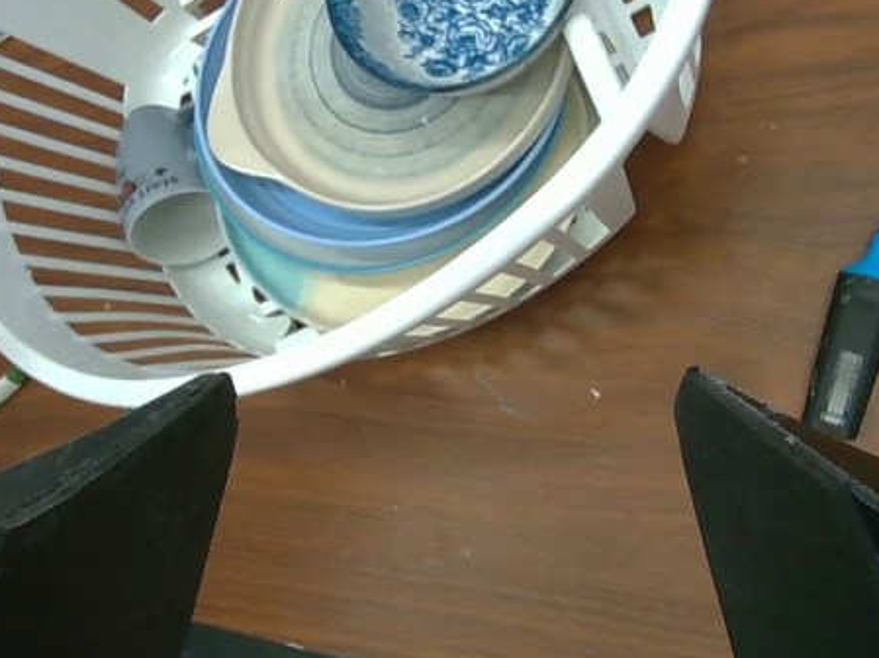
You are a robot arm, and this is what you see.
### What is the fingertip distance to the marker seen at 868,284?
I estimate 267 millimetres.

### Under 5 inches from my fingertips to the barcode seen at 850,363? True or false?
False.

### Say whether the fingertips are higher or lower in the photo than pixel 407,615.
In the photo, the fingertips appear higher than pixel 407,615.

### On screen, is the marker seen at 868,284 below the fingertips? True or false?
False.

